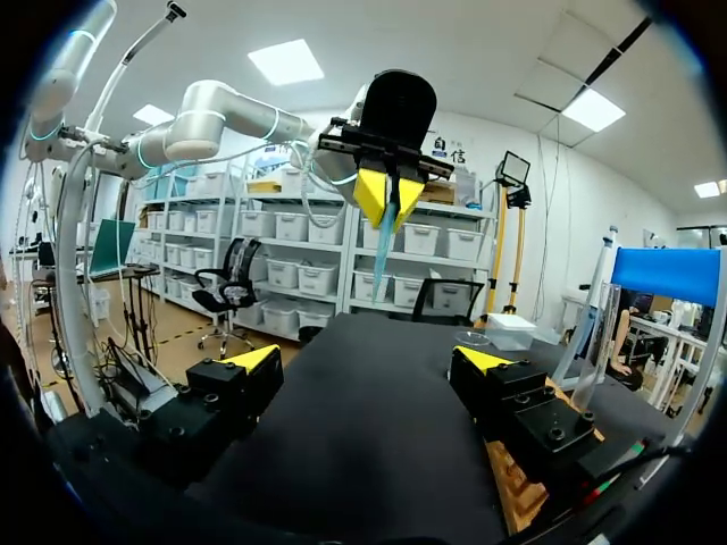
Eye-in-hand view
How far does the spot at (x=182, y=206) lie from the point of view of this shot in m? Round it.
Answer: 2.6
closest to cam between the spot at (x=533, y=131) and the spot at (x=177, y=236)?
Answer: spot at (x=533, y=131)
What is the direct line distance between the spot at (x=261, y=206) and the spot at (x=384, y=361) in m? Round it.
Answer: 2.6
